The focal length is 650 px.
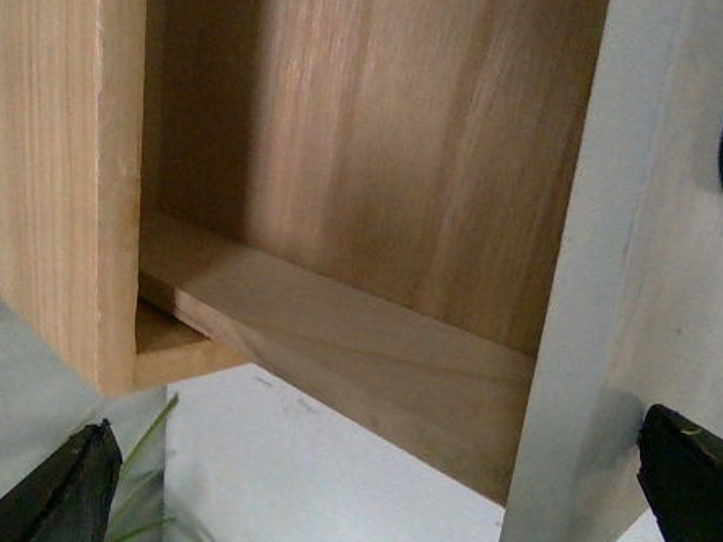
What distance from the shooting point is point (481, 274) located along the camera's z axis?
0.559 feet

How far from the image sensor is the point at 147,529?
22.71 inches

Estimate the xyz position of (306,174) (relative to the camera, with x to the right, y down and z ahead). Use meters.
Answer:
(-0.018, -0.031, 0.212)

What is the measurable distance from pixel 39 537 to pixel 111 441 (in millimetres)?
26

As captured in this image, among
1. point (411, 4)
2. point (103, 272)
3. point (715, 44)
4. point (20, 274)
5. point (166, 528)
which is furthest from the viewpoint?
point (166, 528)

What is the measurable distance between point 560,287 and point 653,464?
3.3 cm

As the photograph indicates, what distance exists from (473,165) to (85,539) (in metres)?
0.124

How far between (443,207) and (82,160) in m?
0.093

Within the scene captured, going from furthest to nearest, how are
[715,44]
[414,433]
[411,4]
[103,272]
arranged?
1. [411,4]
2. [103,272]
3. [414,433]
4. [715,44]

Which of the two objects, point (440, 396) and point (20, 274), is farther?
point (20, 274)

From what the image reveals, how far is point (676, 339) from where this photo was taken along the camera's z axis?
107 mm

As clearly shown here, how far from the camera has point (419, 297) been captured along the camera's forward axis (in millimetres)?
185

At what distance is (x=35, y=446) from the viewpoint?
0.490 m

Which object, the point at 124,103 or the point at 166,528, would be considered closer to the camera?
the point at 124,103

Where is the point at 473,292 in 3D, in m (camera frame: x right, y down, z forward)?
(0.029, 0.006, 0.173)

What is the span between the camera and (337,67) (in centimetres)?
19.7

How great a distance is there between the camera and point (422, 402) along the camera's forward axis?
5.27 inches

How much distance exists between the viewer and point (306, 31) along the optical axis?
20.5 centimetres

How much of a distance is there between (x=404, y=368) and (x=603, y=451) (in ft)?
0.194

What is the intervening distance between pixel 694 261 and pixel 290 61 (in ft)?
0.483

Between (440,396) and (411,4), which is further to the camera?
(411,4)

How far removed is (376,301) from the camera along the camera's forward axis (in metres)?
0.193

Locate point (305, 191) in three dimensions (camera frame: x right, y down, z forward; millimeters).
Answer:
(-19, -26, 213)
